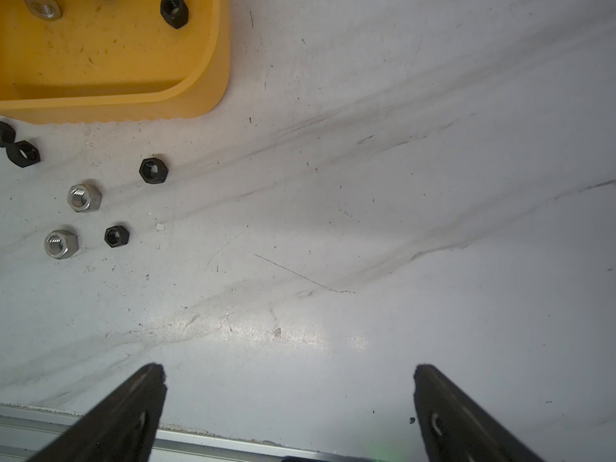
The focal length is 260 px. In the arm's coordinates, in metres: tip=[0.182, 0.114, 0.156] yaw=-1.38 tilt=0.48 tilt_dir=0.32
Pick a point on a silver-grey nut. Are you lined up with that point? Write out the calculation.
Silver-grey nut: pixel (61, 241)
Where the gripper would land: (301, 292)
Error right in the picture ≈ -0.238 m
Error up in the picture ≈ 0.042 m
Picture right, in the arm's axes = (cos(yaw), sin(yaw)) = (cos(-1.38), sin(-1.38)) = (0.190, -0.982)
Picture up, in the arm's axes = (-sin(yaw), cos(yaw)) = (0.982, 0.190)
Move = error right * picture right + error up * picture up = -0.238 * (0.190, -0.982) + 0.042 * (0.982, 0.190) = (-0.004, 0.242) m
Goal = tip + move = (0.182, 0.114) + (-0.004, 0.242) = (0.178, 0.356) m
Length of the move = sqrt((-0.004)^2 + 0.242^2) = 0.242 m
Lined up (within 0.02 m)? 0.242 >= 0.02, so no
